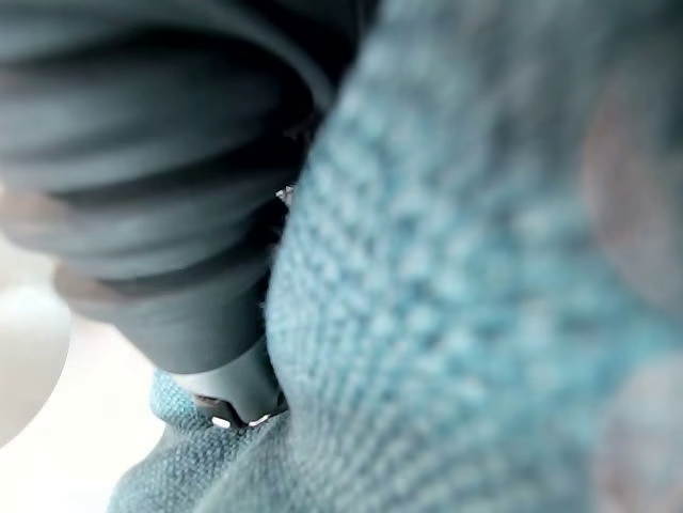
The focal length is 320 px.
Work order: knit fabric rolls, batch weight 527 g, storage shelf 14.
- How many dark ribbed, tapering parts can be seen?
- One
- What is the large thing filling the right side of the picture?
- Blue-green knitted fabric
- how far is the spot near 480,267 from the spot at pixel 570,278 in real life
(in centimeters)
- approx. 1.7 cm
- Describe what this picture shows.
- A blurry close-up of a dark grey ribbed part tapering down next to blue-green knitted fabric, with a bright white area at the lower left.
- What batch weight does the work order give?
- The batch weight is 527 g.
